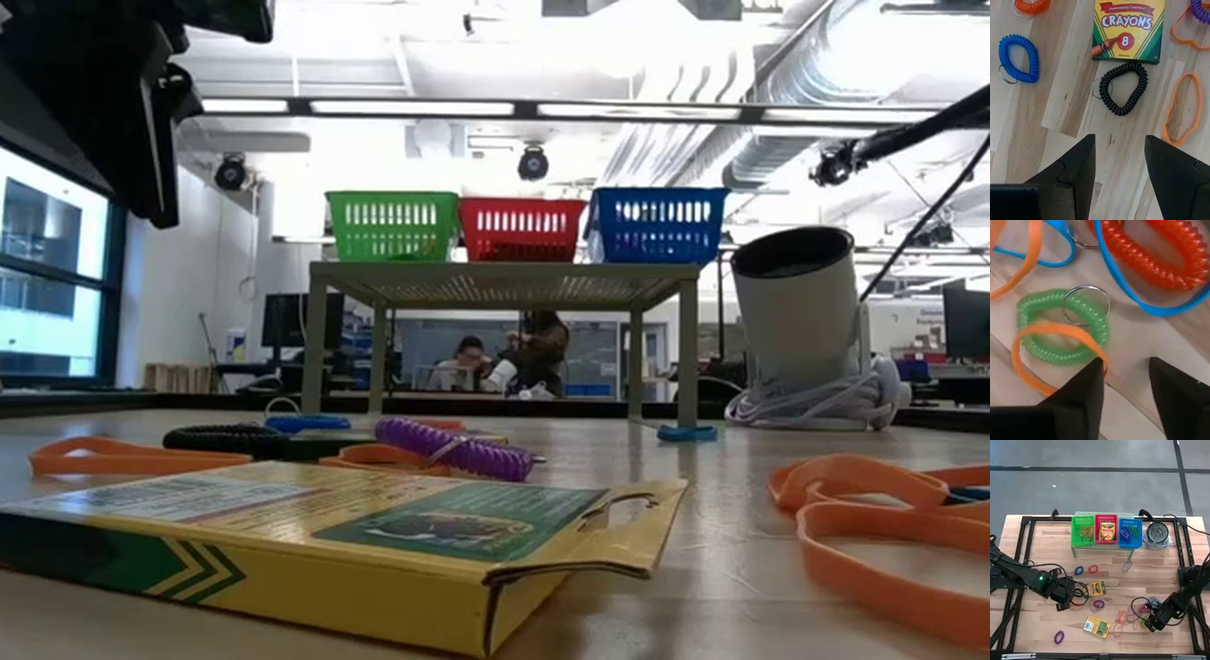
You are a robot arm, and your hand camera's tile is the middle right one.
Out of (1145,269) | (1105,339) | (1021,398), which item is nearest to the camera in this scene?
(1145,269)

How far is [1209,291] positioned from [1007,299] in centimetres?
10.3

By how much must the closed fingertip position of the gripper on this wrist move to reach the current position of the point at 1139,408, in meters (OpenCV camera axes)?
(0.005, 0.027, 0.005)

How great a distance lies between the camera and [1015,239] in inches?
3.87

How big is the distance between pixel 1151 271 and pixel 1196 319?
31mm

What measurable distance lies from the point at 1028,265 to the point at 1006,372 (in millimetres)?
76

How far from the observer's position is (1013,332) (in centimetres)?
12.1

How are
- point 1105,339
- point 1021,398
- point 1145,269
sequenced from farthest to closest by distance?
1. point 1021,398
2. point 1105,339
3. point 1145,269

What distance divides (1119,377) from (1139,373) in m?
0.012

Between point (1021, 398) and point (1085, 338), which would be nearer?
point (1085, 338)

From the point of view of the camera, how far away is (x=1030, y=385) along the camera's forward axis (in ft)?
0.428

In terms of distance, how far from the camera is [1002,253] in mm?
103

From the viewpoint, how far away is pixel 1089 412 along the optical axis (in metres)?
0.065

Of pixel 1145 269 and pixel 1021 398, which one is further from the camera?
pixel 1021 398

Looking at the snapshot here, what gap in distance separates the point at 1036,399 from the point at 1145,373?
7.8 cm

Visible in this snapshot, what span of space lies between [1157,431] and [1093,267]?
99 mm

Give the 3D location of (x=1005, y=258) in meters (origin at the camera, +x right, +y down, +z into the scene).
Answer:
(-0.048, -0.037, 0.104)

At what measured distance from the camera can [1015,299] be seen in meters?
0.113

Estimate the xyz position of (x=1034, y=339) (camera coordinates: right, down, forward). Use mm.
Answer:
(-36, 5, 112)

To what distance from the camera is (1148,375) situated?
4.09 inches

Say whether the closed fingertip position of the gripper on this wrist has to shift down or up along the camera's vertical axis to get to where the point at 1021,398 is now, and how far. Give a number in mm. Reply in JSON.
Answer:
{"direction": "down", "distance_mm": 29}

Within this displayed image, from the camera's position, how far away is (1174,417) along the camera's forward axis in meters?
0.074

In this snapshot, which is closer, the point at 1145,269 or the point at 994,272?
the point at 1145,269

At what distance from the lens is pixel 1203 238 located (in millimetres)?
72

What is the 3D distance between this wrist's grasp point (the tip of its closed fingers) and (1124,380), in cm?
1.1

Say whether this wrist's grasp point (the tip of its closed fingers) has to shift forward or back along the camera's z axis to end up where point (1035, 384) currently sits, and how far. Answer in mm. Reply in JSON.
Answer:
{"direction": "forward", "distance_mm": 20}

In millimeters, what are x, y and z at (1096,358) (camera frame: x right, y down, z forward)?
(-2, 15, 103)
